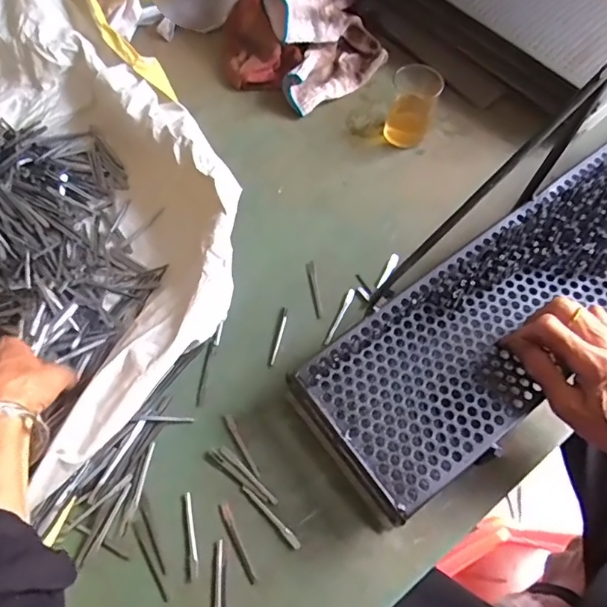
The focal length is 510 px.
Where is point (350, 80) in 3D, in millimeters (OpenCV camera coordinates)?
(63, -301, 679)

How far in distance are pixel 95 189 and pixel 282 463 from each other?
1.263ft

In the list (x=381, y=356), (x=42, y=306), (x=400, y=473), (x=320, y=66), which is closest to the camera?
(x=400, y=473)

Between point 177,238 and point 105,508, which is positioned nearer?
point 105,508

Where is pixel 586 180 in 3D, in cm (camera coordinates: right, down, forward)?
(27.7, -12.2, 51.3)

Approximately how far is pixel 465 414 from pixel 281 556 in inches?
7.64

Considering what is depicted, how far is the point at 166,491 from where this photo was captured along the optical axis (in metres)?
0.466

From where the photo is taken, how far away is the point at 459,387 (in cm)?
44.1

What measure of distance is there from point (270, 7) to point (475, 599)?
0.724 meters

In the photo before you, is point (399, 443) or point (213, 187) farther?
point (213, 187)

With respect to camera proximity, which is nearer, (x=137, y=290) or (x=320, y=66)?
(x=137, y=290)

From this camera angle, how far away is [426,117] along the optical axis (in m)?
0.640

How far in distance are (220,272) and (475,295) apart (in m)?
0.236

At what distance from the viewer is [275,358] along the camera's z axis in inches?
20.04

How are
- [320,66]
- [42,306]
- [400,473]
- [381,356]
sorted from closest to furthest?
[400,473], [381,356], [42,306], [320,66]

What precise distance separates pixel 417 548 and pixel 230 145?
0.495 meters

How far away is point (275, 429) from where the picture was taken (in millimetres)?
485

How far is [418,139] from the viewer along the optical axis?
0.645 meters

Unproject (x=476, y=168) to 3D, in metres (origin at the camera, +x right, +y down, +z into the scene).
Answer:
(0.216, -0.170, 0.645)

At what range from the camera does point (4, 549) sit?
0.875 ft

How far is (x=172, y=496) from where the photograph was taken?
464mm

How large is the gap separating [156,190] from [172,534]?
1.175ft

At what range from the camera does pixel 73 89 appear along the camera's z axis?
2.040 ft
